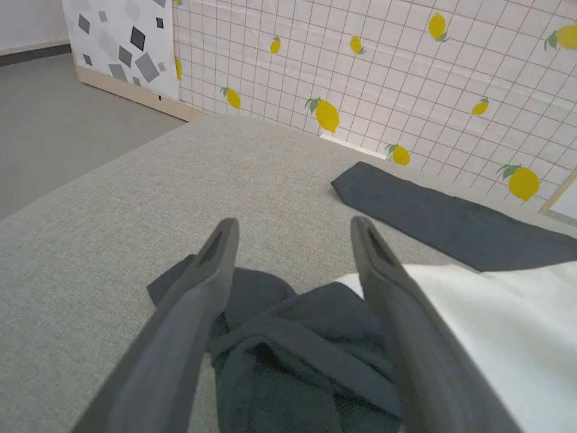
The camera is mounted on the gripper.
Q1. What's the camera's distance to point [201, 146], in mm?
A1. 365 millimeters.

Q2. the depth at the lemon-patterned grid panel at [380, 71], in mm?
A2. 798 millimeters.

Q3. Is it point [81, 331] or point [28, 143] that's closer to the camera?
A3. Point [81, 331].

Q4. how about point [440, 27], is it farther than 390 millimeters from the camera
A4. Yes.

